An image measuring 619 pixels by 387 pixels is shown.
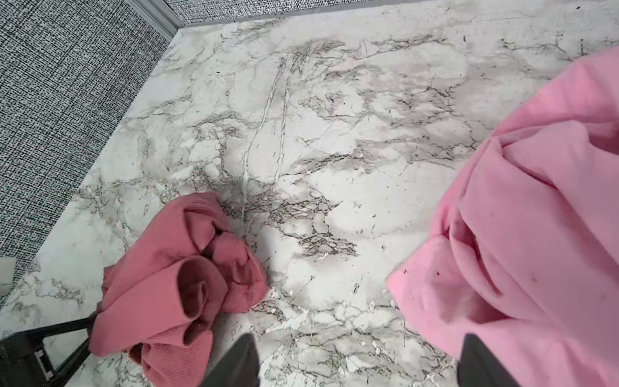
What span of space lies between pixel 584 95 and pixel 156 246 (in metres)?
0.40

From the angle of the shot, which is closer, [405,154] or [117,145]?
[405,154]

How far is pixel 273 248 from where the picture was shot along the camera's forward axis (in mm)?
371

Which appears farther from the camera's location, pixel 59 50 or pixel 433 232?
pixel 59 50

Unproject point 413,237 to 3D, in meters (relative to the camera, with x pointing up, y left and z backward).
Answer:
(-0.037, -0.096, -0.292)

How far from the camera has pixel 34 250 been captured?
26.48 inches

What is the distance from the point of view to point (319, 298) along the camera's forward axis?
320mm

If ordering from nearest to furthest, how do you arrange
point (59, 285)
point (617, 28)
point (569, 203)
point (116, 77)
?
point (569, 203), point (617, 28), point (59, 285), point (116, 77)

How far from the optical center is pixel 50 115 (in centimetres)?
65.2

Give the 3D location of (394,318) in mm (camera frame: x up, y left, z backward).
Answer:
(-97, -73, -277)

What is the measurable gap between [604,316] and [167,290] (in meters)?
0.32

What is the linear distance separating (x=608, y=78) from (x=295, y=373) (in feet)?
1.06

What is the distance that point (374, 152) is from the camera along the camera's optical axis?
0.35 metres

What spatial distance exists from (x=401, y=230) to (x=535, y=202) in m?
0.15

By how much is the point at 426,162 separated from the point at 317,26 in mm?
287

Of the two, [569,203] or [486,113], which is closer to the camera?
[569,203]

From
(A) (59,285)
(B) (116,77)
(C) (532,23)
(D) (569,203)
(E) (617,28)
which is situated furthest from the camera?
(B) (116,77)

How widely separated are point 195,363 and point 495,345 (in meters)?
0.27

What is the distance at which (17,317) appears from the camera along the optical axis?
564 mm

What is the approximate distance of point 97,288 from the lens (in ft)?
1.63

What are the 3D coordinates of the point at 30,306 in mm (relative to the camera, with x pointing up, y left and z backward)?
(-149, 393, -560)

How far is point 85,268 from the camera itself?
0.53 m

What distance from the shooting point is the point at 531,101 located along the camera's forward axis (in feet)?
0.84
